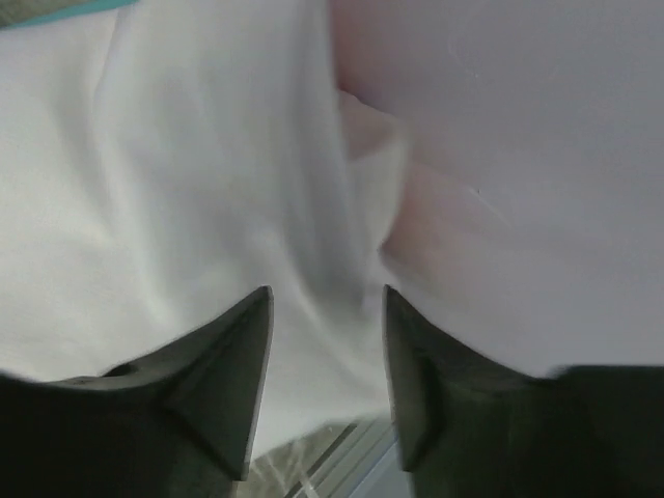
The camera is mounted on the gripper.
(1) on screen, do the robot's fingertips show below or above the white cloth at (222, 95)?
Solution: Below
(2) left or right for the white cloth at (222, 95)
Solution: Left
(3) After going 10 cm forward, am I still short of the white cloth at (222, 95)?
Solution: No
